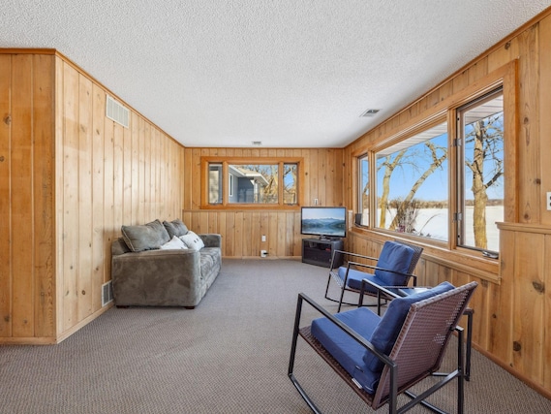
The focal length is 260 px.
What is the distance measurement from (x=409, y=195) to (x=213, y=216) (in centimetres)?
375

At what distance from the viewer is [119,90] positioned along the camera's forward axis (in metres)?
2.87

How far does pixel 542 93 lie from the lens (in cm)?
174

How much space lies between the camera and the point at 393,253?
277 cm

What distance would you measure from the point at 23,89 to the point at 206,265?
97.3 inches

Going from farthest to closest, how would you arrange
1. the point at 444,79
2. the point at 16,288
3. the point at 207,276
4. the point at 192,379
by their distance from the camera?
the point at 207,276 → the point at 444,79 → the point at 16,288 → the point at 192,379

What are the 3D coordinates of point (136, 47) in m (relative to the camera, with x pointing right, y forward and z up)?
(-1.11, 2.05, 1.26)

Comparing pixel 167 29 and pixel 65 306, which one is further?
pixel 65 306

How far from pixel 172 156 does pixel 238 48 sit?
3.40 metres

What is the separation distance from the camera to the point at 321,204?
5.73 m

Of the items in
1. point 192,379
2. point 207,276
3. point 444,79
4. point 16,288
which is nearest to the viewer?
point 192,379

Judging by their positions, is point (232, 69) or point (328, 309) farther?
point (328, 309)

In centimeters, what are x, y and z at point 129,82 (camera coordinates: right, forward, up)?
(-152, 267, 129)

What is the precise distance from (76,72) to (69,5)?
98 cm

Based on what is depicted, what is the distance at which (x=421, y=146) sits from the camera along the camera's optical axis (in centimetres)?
342

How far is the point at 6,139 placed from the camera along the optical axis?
2.17 meters

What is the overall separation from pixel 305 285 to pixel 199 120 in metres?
2.89

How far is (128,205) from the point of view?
11.1 ft

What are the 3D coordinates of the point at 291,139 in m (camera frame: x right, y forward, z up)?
(0.31, 4.91, 1.28)

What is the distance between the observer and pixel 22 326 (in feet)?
7.17

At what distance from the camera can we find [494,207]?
226 centimetres

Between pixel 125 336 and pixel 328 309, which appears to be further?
pixel 328 309

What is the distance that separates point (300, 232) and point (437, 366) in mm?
4031
